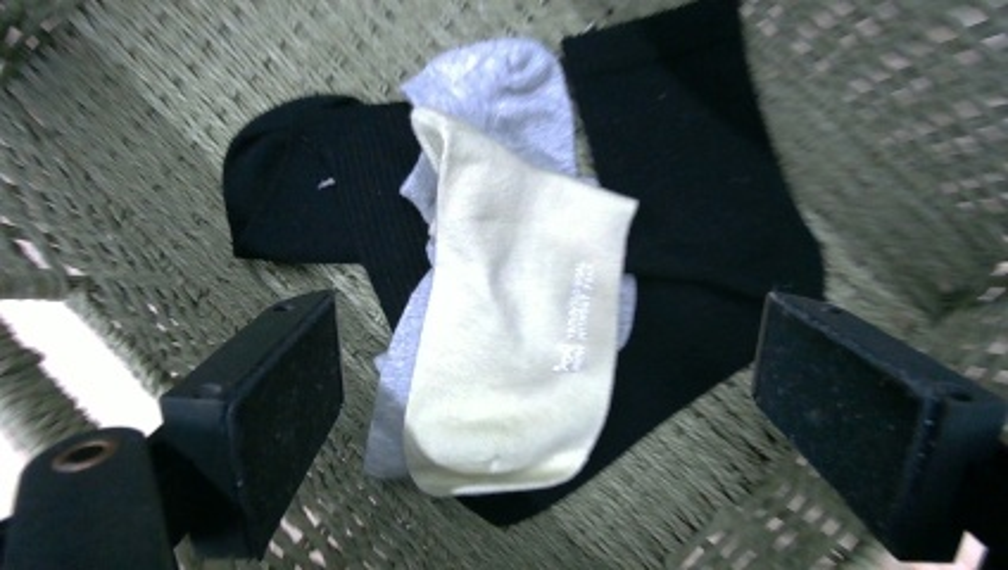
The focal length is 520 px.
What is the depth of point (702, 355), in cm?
21.3
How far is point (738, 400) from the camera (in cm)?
21.5
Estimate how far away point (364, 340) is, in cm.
23.0
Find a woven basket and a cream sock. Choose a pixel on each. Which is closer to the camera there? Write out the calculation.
Woven basket: pixel (131, 100), depth ≈ 24.4 cm
Cream sock: pixel (517, 357), depth ≈ 19.4 cm
Compare the depths: 19.4 < 24.4
Closer: cream sock
